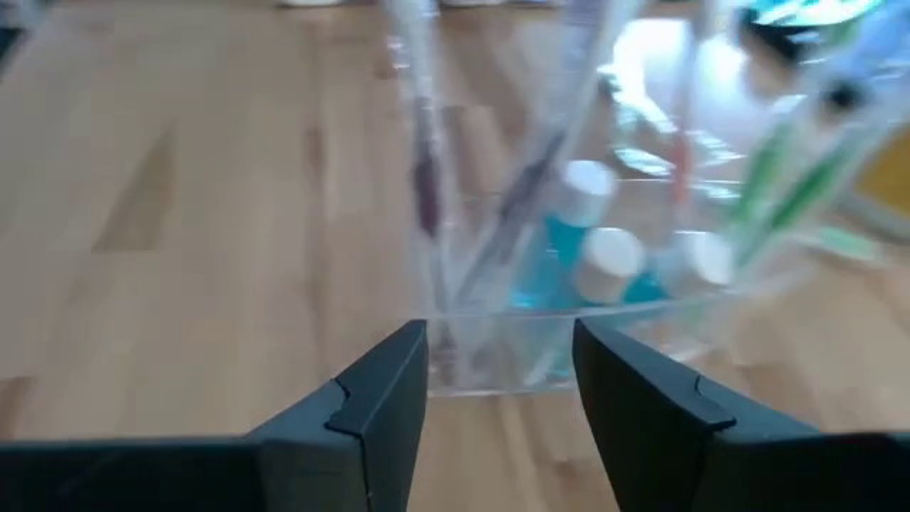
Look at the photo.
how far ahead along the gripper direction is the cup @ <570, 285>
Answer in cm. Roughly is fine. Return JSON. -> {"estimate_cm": 8}
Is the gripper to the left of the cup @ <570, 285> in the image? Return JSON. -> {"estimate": true}
